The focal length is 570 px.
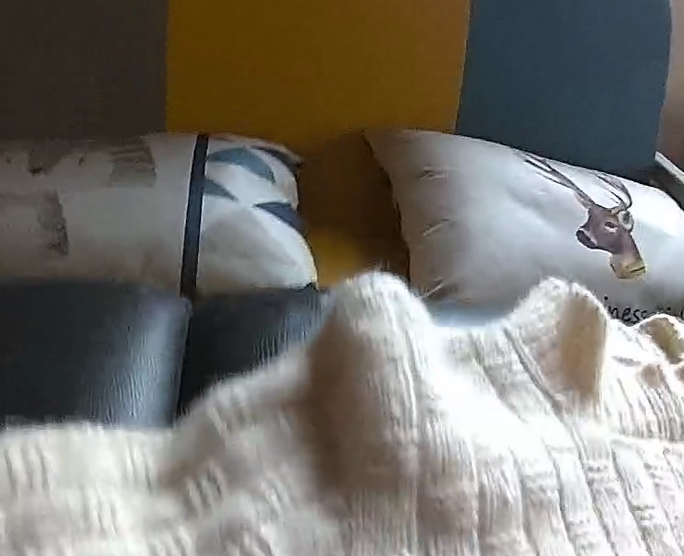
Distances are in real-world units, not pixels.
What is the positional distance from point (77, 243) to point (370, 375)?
0.369 metres

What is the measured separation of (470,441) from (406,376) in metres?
0.028

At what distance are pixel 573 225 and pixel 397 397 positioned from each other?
532mm

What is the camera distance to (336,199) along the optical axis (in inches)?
30.41

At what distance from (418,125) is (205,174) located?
33.3 cm

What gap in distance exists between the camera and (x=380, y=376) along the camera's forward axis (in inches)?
6.64

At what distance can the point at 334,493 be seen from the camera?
0.146m

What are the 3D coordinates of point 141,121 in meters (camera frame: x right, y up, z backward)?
(-0.244, 0.214, -0.686)

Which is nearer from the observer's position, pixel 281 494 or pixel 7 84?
pixel 281 494

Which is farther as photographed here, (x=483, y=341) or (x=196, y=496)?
(x=483, y=341)

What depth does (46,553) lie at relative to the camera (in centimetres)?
11.3

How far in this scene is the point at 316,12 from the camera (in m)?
0.669

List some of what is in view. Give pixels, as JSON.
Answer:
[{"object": "cream knitted sweater", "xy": [314, 534]}]

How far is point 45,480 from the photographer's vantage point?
12.9cm

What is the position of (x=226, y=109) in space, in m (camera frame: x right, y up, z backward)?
(-0.135, 0.224, -0.701)

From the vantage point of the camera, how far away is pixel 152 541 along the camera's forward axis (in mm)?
129

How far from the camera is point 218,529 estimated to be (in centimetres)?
13.5

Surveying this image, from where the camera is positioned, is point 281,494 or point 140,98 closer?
point 281,494
